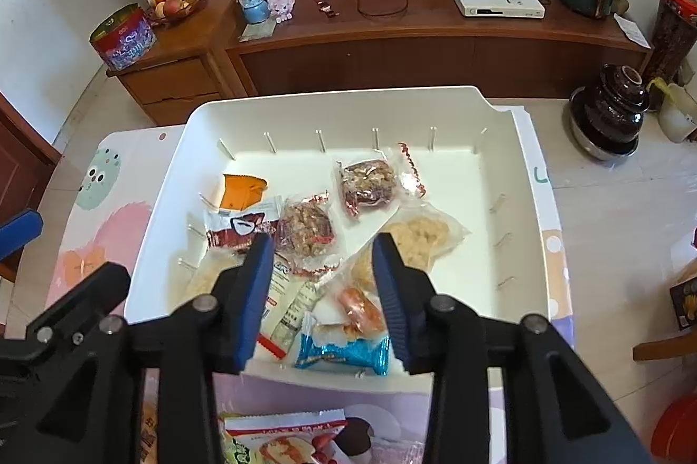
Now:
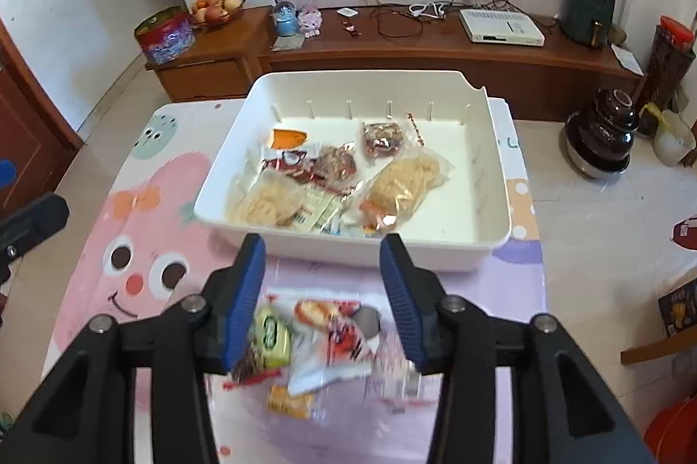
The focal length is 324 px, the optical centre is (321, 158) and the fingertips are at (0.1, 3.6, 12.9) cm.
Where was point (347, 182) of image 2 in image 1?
[320, 258]
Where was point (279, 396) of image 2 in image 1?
out of view
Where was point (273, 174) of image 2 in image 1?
[221, 253]
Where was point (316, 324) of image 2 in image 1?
out of view
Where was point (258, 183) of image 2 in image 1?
[205, 262]
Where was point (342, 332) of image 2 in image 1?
out of view
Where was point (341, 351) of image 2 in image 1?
out of view
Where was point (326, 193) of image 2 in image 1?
[293, 277]
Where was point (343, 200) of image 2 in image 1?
[317, 287]
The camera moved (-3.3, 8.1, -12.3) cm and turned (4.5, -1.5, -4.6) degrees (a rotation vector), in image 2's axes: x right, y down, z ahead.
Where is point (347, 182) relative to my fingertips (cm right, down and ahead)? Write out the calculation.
Same point in image 1: (320, 258)
Lens distortion: small
Corrected for the turn = (320, 258) rotated by (-4.5, 1.5, 4.6) degrees = (319, 287)
Disparity in y = 287 - 182 = 105 px
Pixels from centre = 287 - 158 = 129 px
Depth = (focal length * move down - pixels from centre * move ahead) / disparity = (324 * 8.1 - 129 * (-12.3)) / 105 = (2624.4 - (-1586.7)) / 105 = 4211.1 / 105 = 40.1 cm
Right of the camera = (x - centre x) * depth / focal length = (347 - 321) * 40.1 / 324 = 3.2 cm
Down from the camera = (y - centre y) * depth / focal length = (182 - 158) * 40.1 / 324 = 3.0 cm
From the fingertips = (right, down, depth) - fingertips = (3.2, 3.0, 40.1) - (0.1, 3.6, 12.9) = (3.1, -0.6, 27.2) cm
Between the fingers? no
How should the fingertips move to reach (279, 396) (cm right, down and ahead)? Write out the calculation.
Same point in image 1: out of view, so can't triangulate
Depth ≈ 24.5 cm
Right of the camera ≈ -4.1 cm
Down from the camera ≈ 22.8 cm
From the fingertips = (right, down, depth) - fingertips = (-4.1, 22.8, 24.5) - (0.1, 3.6, 12.9) = (-4.2, 19.2, 11.6) cm
Between the fingers? no
